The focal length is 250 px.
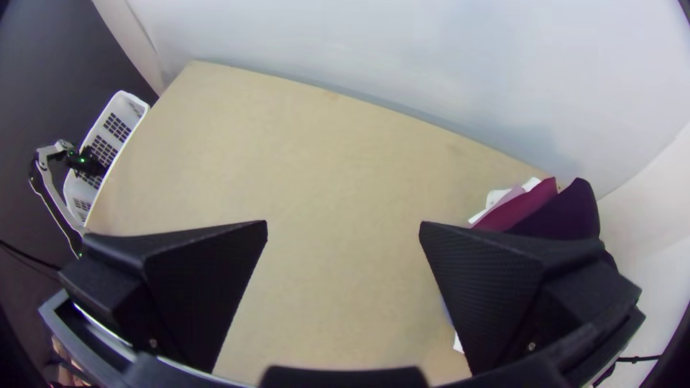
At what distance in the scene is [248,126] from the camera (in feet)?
1.80

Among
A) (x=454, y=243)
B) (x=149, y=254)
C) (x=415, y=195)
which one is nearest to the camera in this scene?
(x=149, y=254)

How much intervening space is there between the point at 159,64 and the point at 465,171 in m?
1.35

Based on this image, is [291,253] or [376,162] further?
[376,162]

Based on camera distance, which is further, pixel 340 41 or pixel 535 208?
pixel 340 41

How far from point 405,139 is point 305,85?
281 millimetres

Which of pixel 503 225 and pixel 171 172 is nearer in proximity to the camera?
pixel 503 225

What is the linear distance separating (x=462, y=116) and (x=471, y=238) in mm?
507

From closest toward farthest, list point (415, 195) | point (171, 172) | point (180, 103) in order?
point (415, 195) → point (171, 172) → point (180, 103)

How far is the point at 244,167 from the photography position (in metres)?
0.50

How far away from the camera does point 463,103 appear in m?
0.47

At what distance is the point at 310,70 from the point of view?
59.7 cm

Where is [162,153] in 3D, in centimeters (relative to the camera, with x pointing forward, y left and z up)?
(54.0, 50.0, 3.1)

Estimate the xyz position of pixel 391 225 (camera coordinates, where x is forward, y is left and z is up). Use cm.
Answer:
(42.5, -8.1, -10.9)

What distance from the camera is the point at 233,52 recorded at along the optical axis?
641mm

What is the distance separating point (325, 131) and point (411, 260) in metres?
0.31

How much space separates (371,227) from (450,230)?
35.6 centimetres

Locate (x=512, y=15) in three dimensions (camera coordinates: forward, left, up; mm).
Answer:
(261, -256, 229)

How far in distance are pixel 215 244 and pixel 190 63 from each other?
0.93m

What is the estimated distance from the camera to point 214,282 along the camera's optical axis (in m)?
0.06

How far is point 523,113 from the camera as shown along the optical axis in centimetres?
40.4

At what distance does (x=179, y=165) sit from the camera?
20.37 inches

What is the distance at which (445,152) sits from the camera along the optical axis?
0.48 m
